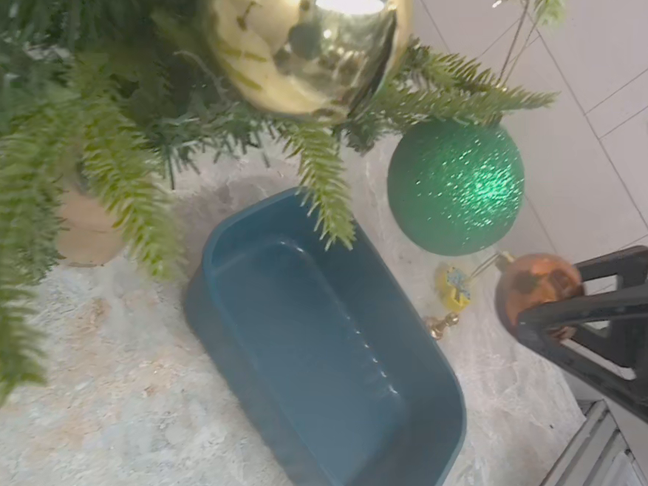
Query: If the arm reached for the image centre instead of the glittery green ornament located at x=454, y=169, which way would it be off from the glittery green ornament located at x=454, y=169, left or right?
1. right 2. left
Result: 2
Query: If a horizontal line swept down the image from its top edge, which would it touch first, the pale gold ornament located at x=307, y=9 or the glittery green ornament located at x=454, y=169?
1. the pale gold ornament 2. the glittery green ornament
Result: 1
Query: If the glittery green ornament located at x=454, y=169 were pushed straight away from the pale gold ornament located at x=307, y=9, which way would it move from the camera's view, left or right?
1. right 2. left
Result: 1
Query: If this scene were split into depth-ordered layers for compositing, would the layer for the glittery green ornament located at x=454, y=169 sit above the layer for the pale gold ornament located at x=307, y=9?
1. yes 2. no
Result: 2
